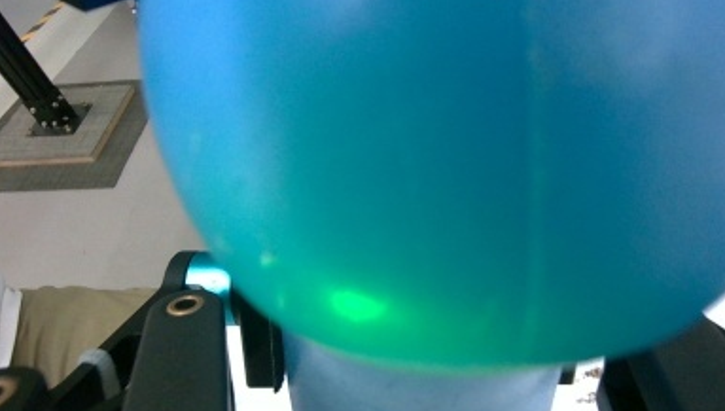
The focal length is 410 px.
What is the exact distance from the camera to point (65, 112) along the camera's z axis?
1631 mm

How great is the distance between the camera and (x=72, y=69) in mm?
1913

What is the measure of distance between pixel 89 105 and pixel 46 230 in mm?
680

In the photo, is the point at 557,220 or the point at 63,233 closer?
the point at 557,220

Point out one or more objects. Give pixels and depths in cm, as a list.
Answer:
- blue bottle [453, 156]: 4.5 cm

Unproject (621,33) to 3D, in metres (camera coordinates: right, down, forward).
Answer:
(0.026, -0.017, 0.041)

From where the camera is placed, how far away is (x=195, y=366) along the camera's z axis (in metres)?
0.060

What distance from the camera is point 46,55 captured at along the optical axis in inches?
79.05

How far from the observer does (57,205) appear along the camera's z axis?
1.344 metres

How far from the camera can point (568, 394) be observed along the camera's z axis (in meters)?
0.231

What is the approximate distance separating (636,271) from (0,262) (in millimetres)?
1625

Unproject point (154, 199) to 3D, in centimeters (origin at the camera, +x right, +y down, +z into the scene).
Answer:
(-68.7, -1.9, 133.6)

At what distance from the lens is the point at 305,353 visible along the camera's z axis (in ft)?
0.247

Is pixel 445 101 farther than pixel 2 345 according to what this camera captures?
No

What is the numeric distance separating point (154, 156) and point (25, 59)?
60.1 centimetres

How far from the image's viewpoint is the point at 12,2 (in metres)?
2.452

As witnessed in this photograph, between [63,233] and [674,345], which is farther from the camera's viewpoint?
[63,233]

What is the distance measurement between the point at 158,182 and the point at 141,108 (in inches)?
19.43
